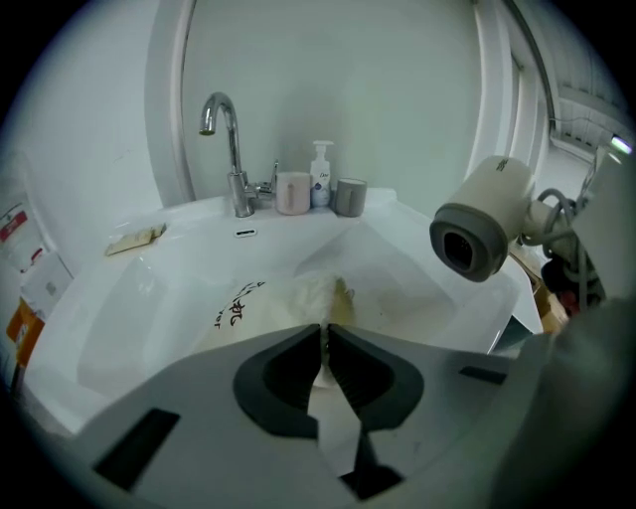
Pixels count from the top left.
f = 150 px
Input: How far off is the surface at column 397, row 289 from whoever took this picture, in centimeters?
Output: ~27.7cm
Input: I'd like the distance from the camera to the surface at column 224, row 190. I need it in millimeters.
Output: ~455mm
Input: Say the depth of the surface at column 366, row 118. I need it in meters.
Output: ~0.438m
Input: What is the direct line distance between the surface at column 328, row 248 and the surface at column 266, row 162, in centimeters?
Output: ~35.8cm
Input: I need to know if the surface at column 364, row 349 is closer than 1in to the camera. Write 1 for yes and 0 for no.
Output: 0
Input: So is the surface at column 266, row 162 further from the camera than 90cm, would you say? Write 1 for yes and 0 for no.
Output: 0
